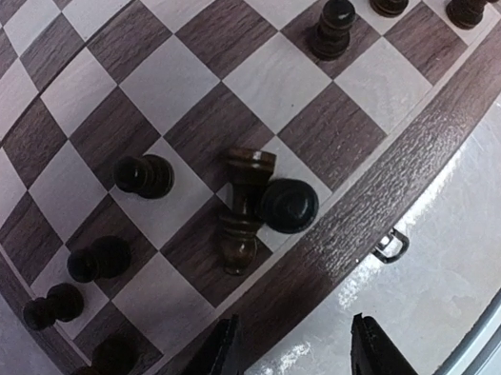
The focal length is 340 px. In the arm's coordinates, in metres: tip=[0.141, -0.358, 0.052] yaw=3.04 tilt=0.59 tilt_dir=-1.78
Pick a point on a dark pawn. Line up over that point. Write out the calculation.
Dark pawn: pixel (61, 304)
Spot straight below the gripper: (292, 312)
Offset right in the image ≈ -0.089 m
Offset up in the image ≈ 0.001 m
Image right, in the arm's axes = (cos(yaw), sin(yaw)) = (cos(3.04), sin(3.04)) = (-0.995, 0.101)
Image up, in the arm's axes = (-sin(yaw), cos(yaw)) = (-0.101, -0.995)
Move = offset right × image right + offset up × image up = -0.089 × (-0.995, 0.101) + 0.001 × (-0.101, -0.995) = (0.088, -0.010) m
Target = tip + move = (0.141, -0.358) + (0.088, -0.010) = (0.229, -0.368) m
Length of the move = √(0.088² + (-0.010)²) = 0.089 m
Already lined up (within 0.02 m)? 0.089 ≥ 0.02, so no
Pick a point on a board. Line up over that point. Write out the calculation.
Board: pixel (137, 46)
Spot straight below the gripper: (292, 312)
Offset right in the image ≈ -0.062 m
Offset up in the image ≈ 0.103 m
Image right, in the arm's axes = (cos(yaw), sin(yaw)) = (cos(3.04), sin(3.04)) = (-0.995, 0.101)
Image up, in the arm's axes = (-sin(yaw), cos(yaw)) = (-0.101, -0.995)
Move = offset right × image right + offset up × image up = -0.062 × (-0.995, 0.101) + 0.103 × (-0.101, -0.995) = (0.051, -0.109) m
Target = tip + move = (0.141, -0.358) + (0.051, -0.109) = (0.192, -0.467) m
Length of the move = √(0.051² + (-0.109)²) = 0.120 m
Already lined up (within 0.02 m)? 0.120 ≥ 0.02, so no
